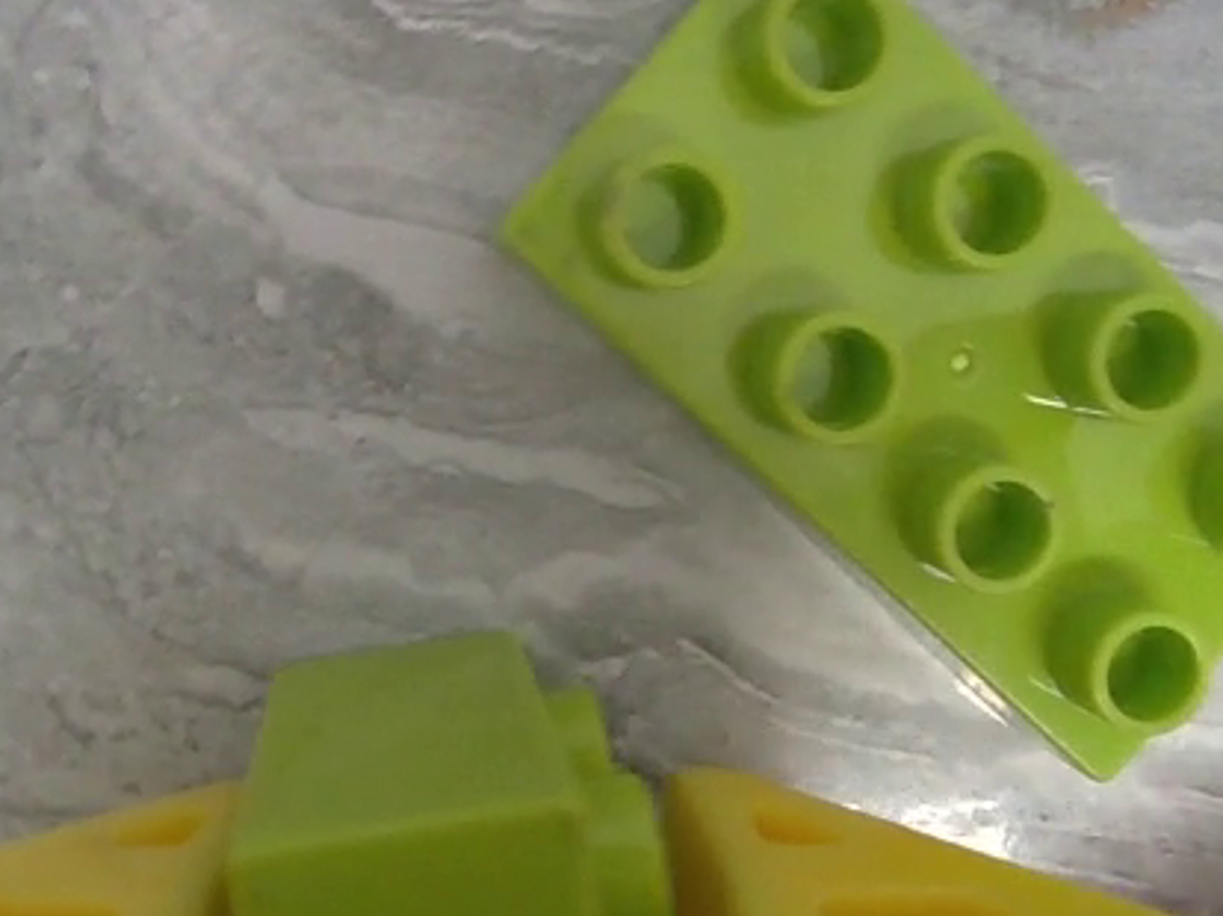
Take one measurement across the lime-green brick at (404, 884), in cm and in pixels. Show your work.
True size ≈ 2.7 cm
Edge pixels: (227, 900), (663, 861)
Size in pixels = √((663 - 227)² + (900 - 861)²) = 438 px
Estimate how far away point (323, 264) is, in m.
0.09
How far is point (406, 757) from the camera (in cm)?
7.1
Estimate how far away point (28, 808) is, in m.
0.09
